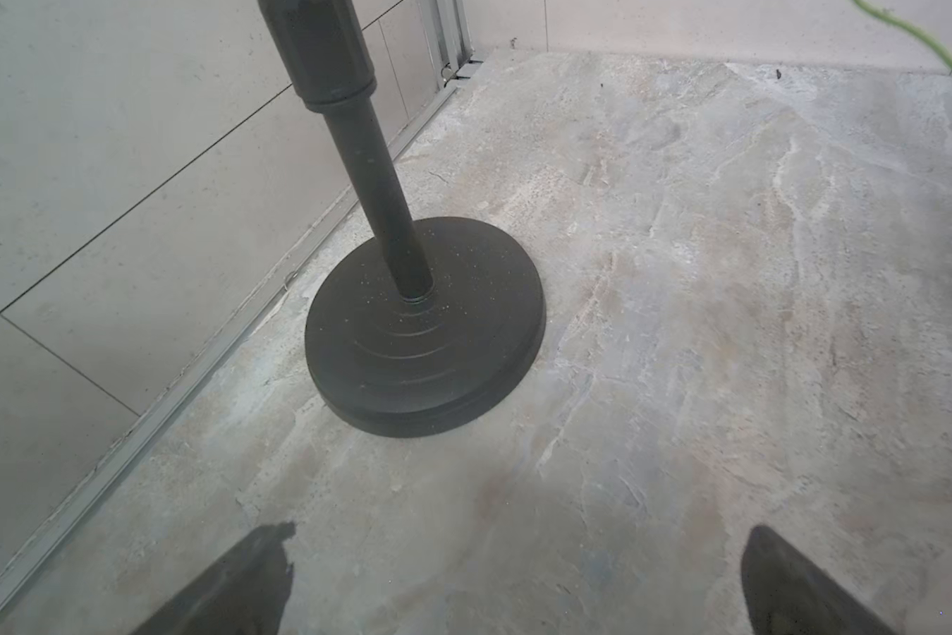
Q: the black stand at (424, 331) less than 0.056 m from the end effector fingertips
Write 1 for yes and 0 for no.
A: 0
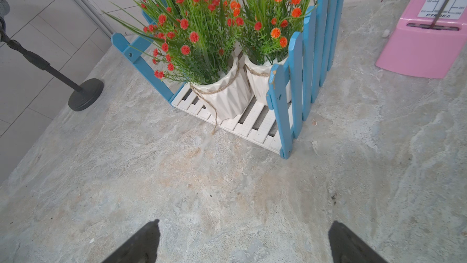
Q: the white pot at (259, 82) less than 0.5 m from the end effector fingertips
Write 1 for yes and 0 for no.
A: 1
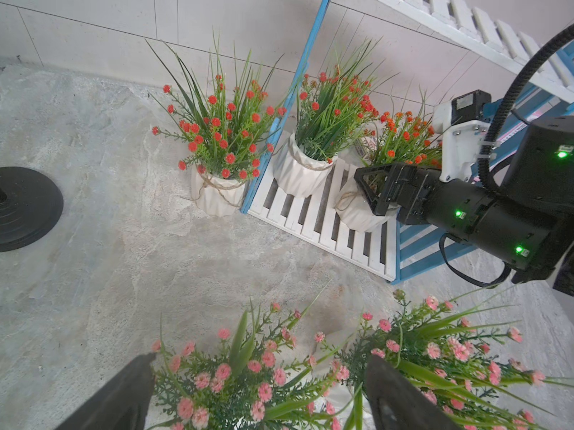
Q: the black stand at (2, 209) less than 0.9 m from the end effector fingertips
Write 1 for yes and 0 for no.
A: 1
